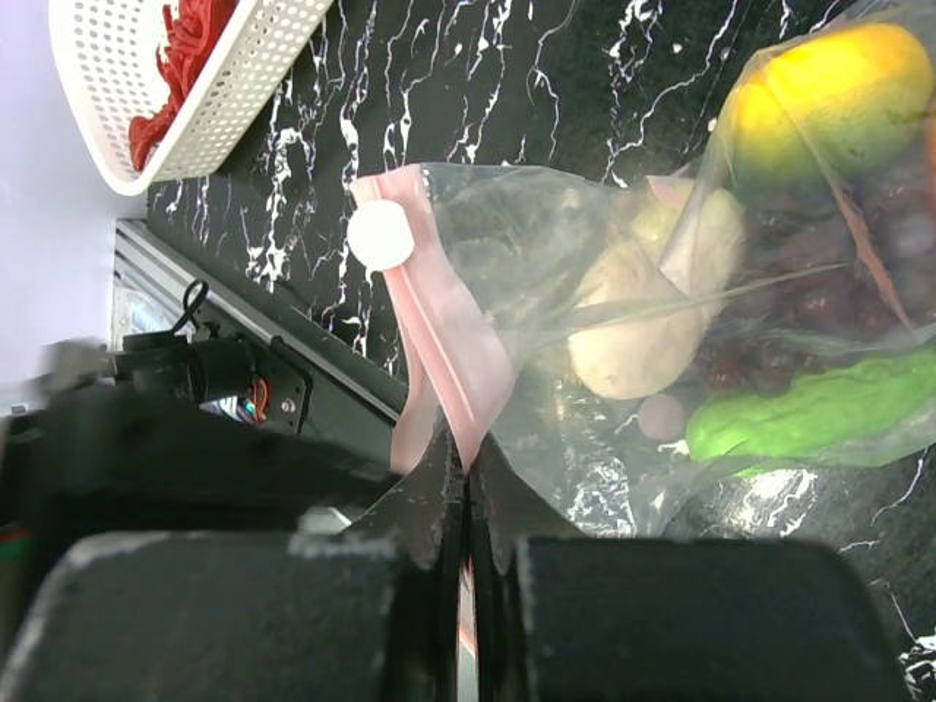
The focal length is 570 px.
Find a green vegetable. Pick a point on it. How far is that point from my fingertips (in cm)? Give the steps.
Where the fingertips would meet: pixel (466, 432), depth ≈ 14.9 cm
Green vegetable: pixel (859, 401), depth ≈ 26.2 cm
Ahead = object depth − fingertip depth = 26.2 − 14.9 = 11.3 cm
Right of the fingertips ≈ 18.0 cm
Down from the fingertips ≈ 0.1 cm
Distance = √(ahead² + right² + down²) = √(11.3² + 18.0² + 0.1²) = 21.3 cm
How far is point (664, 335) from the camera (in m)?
0.270
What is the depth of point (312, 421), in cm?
56.5
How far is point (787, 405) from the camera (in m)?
0.270
